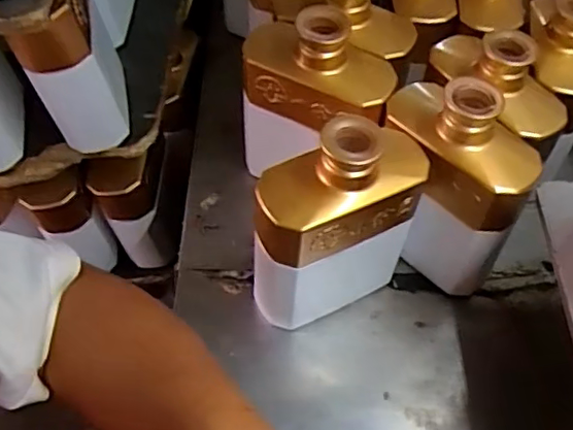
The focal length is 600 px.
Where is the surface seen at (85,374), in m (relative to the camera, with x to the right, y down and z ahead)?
(-0.103, 0.082, 0.318)

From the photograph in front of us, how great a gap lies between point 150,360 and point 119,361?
2.2cm

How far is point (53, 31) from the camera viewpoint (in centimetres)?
45.5

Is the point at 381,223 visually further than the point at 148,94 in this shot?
No

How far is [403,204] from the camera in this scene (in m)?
0.386

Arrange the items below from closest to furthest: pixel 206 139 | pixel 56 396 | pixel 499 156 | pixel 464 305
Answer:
1. pixel 56 396
2. pixel 499 156
3. pixel 464 305
4. pixel 206 139

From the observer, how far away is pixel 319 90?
429 mm

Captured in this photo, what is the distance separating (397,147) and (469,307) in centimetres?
16.1

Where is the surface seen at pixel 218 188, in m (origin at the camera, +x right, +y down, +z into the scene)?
(-0.060, -0.024, 0.551)

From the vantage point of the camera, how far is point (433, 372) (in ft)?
1.446

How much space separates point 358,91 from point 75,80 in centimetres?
22.7

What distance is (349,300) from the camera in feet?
1.539

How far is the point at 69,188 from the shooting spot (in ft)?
1.932

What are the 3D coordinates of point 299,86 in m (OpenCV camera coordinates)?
(0.009, -0.092, 0.434)

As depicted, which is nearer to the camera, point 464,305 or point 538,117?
point 538,117

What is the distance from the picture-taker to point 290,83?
437 mm

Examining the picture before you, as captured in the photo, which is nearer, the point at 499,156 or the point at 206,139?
the point at 499,156

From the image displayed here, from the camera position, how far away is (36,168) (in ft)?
1.765

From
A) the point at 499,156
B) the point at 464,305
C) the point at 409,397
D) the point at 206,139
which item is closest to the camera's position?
the point at 499,156

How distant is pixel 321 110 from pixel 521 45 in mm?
146

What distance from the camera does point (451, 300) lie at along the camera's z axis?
18.80 inches

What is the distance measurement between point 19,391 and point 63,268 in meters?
0.065

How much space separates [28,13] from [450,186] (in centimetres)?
27.8
